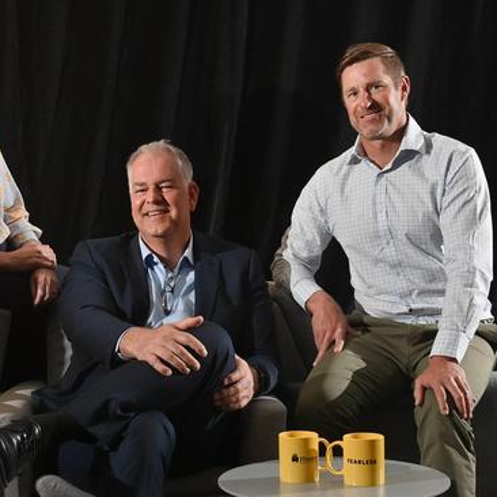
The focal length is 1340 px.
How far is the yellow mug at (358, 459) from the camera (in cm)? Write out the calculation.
Opposite edges: (325, 460), (385, 460)
Real size: about 13.5 cm
Apparent size = 385 - 325 = 60 px
Distance from the camera = focal length * real size / apparent size = 1340 * 13.5 / 60 = 301.5 cm
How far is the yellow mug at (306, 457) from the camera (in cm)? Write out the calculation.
Opposite edges: (302, 430), (302, 484)
Real size: about 12.3 cm
Apparent size = 484 - 430 = 54 px
Distance from the camera = focal length * real size / apparent size = 1340 * 12.3 / 54 = 305.2 cm
